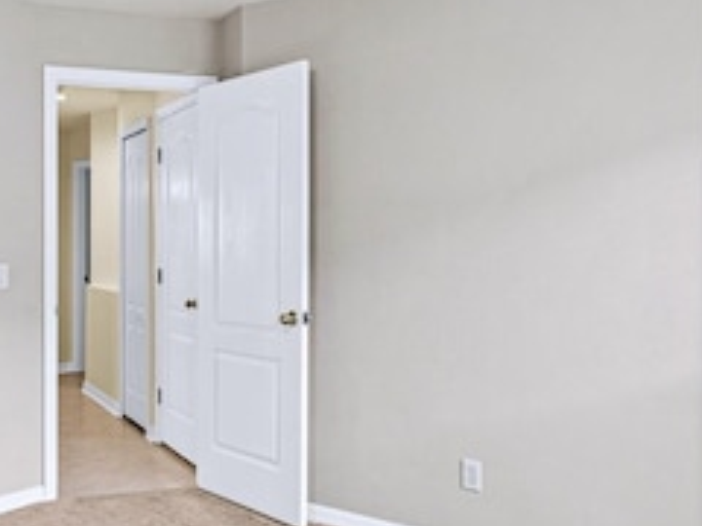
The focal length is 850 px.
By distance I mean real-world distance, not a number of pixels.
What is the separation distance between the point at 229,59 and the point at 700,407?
8.77ft

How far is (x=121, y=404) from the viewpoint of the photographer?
244 inches

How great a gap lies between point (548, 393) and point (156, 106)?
3.23 meters

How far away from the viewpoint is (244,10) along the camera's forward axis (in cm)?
431

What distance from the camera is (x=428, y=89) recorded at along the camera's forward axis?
381 centimetres

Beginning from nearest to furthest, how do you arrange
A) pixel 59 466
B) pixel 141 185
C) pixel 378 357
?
1. pixel 378 357
2. pixel 59 466
3. pixel 141 185

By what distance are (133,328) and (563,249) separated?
3.49 meters

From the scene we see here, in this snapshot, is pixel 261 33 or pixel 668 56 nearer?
pixel 668 56

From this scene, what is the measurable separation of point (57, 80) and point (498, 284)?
2.31 m

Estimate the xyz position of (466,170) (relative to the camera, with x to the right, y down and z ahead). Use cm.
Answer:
(44, -38, 373)

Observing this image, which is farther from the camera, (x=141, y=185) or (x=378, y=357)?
(x=141, y=185)

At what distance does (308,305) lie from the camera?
4.04m

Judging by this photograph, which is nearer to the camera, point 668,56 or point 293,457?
point 668,56

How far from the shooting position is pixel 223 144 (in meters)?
4.28

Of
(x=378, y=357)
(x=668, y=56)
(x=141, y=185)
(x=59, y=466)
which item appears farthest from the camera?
(x=141, y=185)

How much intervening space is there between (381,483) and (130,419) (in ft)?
9.05

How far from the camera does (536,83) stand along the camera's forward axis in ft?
11.7

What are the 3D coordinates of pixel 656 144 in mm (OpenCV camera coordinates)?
(1037, -422, 3372)

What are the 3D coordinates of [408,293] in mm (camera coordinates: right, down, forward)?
(215, 133, 3868)

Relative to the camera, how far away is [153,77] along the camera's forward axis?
172 inches

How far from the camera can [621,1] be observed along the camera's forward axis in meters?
3.43

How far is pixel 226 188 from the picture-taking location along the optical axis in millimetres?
4275

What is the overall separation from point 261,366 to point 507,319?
3.87 ft
